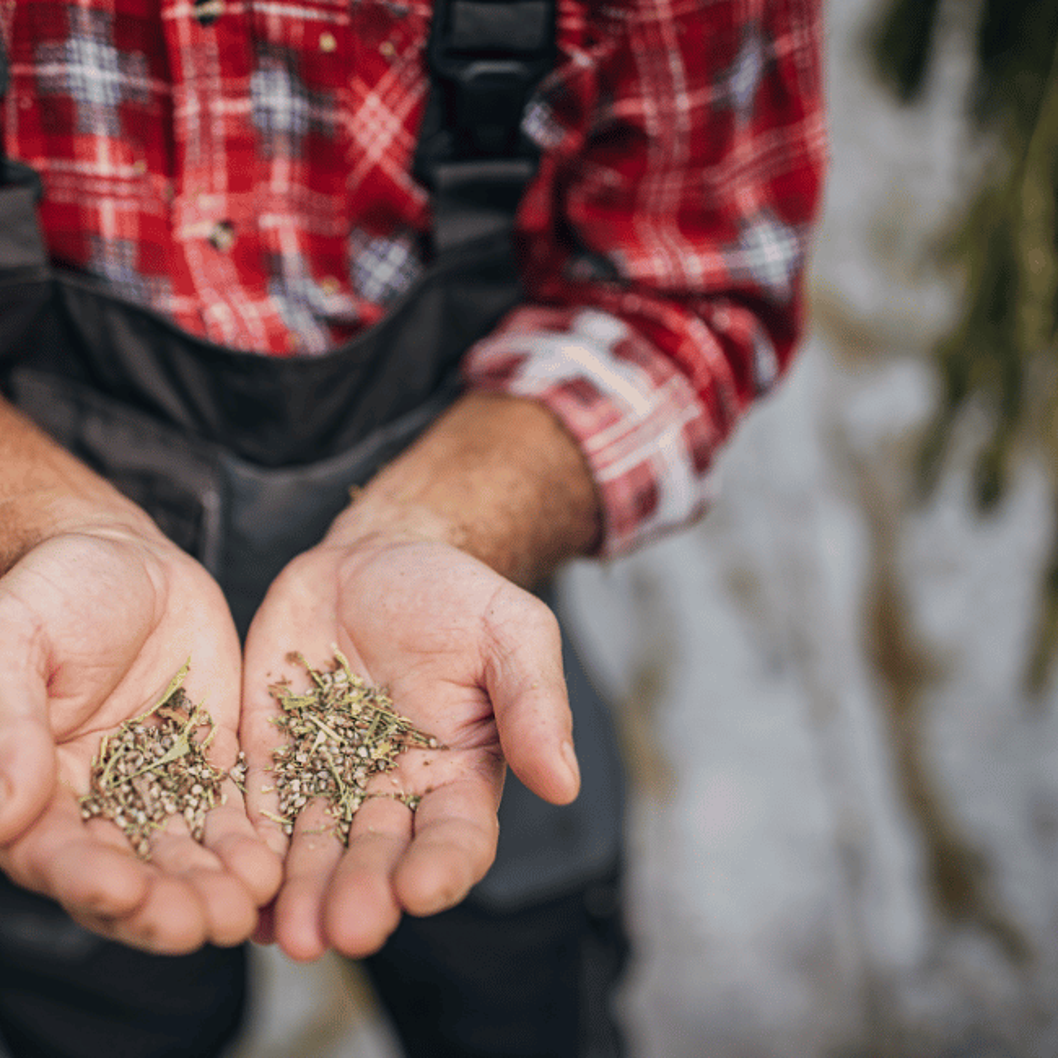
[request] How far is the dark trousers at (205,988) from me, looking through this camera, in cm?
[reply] Maybe 62.6cm.
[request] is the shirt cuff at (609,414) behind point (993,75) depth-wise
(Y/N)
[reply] N
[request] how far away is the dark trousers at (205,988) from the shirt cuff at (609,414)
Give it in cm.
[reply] They're about 38.5cm apart.
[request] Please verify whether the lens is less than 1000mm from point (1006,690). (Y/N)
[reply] Y
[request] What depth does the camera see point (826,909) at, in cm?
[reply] It's roughly 82.4cm from the lens.
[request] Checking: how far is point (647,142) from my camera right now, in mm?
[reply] 522mm from the camera.
